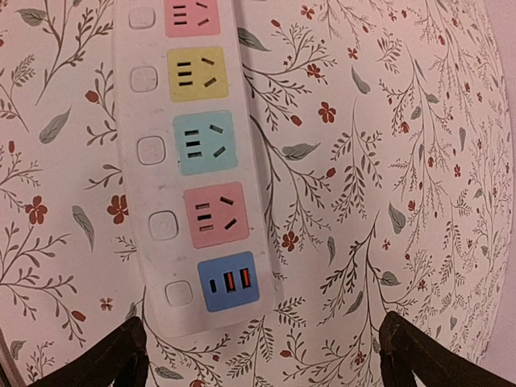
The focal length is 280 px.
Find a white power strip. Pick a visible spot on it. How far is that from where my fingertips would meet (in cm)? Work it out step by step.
Where the fingertips would meet: pixel (262, 333), depth ≈ 9.3 cm
White power strip: pixel (185, 141), depth ≈ 14.7 cm
Forward = object depth − fingertip depth = 14.7 − 9.3 = 5.4 cm
Right of the fingertips ≈ -4.2 cm
Down from the fingertips ≈ -8.1 cm
Total distance = √(forward² + right² + down²) = √(5.4² + (-4.2)² + (-8.1)²) = 10.6 cm
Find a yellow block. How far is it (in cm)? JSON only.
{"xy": [197, 76], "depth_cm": 14.7}
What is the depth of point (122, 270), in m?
0.165
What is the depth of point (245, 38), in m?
0.185
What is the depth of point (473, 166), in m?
0.288
